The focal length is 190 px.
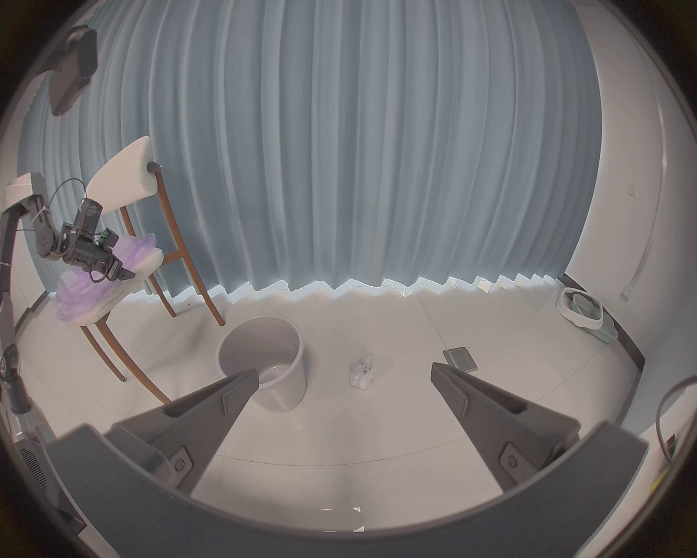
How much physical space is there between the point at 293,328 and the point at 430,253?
789mm

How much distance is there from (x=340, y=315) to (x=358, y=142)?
74.1 cm

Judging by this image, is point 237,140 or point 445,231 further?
point 445,231

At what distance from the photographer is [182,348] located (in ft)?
2.074

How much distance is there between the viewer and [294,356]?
22.63 inches

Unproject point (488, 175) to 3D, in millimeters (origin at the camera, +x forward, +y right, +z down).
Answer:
(684, 656, -490)

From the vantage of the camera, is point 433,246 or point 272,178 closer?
point 272,178

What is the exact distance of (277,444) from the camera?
40.9cm

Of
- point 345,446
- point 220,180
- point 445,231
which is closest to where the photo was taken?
point 345,446

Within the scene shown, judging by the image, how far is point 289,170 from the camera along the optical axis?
25.40 inches

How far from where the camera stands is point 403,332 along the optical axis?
30.09 inches

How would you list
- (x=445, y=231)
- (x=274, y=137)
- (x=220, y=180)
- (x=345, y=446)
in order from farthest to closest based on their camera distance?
(x=445, y=231)
(x=220, y=180)
(x=274, y=137)
(x=345, y=446)

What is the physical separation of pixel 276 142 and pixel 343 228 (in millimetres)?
438

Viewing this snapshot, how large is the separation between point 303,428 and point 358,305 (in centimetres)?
57.5

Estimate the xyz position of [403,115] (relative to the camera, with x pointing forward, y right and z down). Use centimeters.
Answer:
(57.4, 21.9, -64.6)

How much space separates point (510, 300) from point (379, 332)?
0.862m

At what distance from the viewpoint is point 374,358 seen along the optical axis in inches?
26.20

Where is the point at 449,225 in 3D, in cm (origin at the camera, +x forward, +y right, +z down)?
(84.0, 50.2, -27.3)

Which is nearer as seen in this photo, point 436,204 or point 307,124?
point 307,124

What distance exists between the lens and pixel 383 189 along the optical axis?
71.0 cm

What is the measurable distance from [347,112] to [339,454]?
109.6cm

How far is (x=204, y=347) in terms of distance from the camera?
0.656m

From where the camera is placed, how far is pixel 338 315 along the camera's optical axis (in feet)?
2.791
